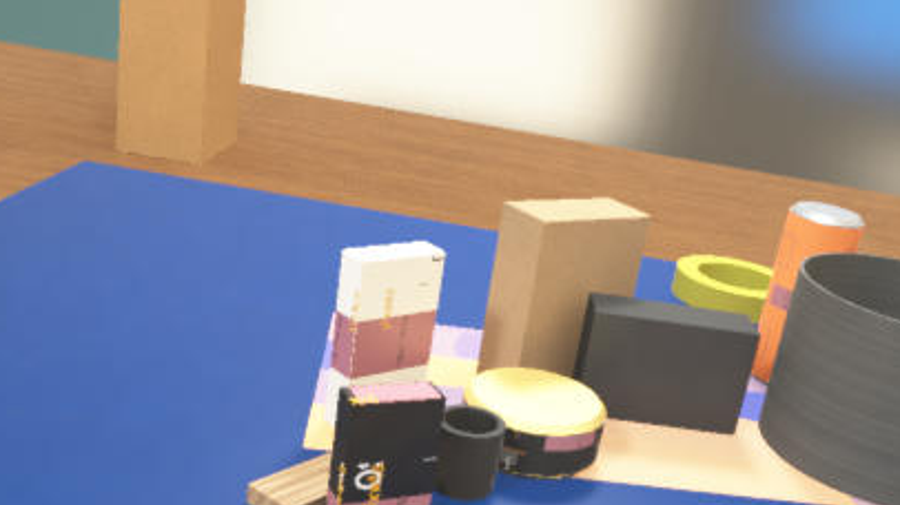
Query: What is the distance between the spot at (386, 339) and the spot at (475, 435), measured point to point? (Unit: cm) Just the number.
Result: 9.1
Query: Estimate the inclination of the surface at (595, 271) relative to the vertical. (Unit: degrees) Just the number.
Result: 0
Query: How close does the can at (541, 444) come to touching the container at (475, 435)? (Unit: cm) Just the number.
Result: 0.5
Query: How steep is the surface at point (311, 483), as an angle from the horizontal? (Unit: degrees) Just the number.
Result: 0
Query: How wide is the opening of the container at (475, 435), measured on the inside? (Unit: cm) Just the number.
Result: 3.1
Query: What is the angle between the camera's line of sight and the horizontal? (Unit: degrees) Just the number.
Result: 17
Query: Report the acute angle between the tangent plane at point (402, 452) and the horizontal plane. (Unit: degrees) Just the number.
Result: 90
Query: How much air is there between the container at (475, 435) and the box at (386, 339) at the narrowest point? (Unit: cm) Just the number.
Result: 5.5
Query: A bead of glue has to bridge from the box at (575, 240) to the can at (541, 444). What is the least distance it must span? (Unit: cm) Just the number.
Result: 2.1
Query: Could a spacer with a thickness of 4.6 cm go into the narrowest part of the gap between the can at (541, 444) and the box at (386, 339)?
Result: no
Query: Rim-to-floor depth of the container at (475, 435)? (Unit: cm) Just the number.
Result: 3.6
